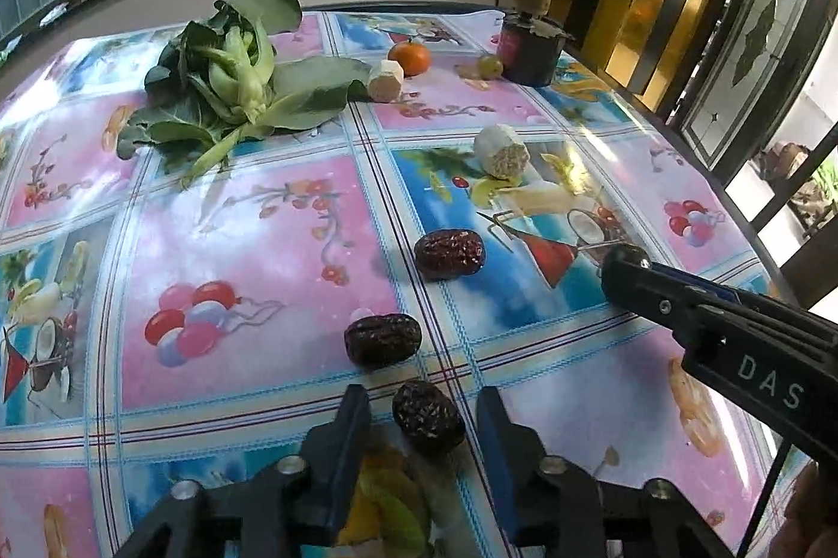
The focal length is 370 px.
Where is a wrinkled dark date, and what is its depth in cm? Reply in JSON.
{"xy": [428, 416], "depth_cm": 10.5}
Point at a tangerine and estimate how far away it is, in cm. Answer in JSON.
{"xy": [409, 57], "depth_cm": 22.8}
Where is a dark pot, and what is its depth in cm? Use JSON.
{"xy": [529, 46], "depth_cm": 22.8}
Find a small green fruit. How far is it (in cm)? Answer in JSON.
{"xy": [489, 65], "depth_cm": 24.3}
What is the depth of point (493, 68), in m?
0.244
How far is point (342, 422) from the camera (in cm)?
9.3
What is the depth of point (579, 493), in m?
0.066
